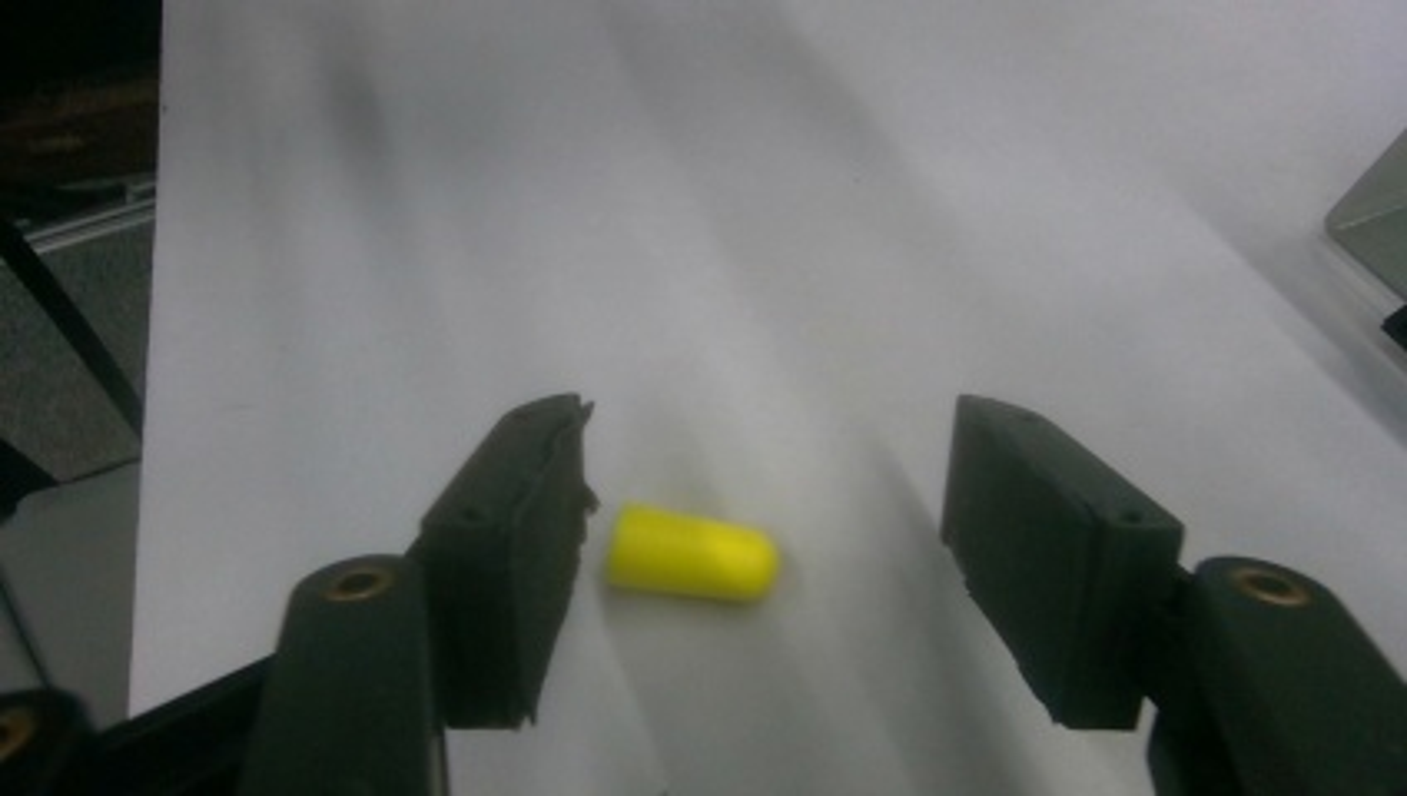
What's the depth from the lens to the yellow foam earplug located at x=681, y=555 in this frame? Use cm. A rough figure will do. Approx. 10 cm.
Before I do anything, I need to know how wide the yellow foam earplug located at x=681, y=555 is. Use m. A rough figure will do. Approx. 0.01 m.
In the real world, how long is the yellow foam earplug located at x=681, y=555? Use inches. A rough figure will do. Approx. 1 in.
